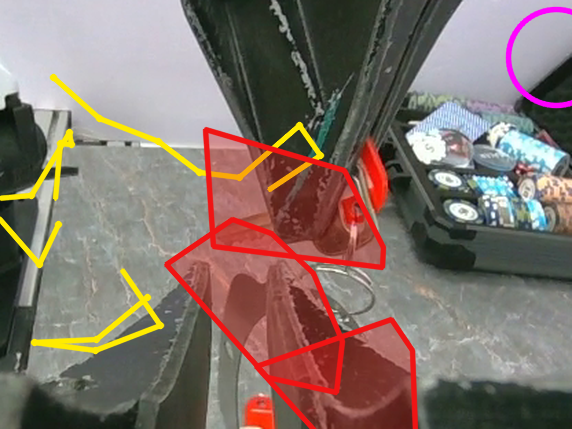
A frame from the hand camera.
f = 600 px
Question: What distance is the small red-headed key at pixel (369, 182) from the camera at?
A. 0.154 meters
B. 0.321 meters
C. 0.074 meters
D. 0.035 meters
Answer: A.

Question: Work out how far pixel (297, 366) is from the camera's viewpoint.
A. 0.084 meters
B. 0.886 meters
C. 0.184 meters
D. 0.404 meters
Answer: A.

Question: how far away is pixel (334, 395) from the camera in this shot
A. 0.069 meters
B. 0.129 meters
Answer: A.

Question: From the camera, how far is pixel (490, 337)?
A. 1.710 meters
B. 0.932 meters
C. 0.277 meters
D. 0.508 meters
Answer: D.

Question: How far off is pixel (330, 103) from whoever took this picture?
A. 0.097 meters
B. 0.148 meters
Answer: B.

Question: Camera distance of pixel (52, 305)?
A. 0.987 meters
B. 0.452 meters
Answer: B.

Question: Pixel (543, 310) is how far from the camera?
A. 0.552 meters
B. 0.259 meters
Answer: A.

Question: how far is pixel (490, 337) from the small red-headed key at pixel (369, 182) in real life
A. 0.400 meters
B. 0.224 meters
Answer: A.

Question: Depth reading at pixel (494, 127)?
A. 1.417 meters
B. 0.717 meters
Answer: B.

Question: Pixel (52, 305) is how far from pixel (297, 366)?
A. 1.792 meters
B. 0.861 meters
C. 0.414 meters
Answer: C.

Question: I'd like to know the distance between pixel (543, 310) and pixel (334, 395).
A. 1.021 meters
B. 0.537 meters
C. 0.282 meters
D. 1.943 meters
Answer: B.

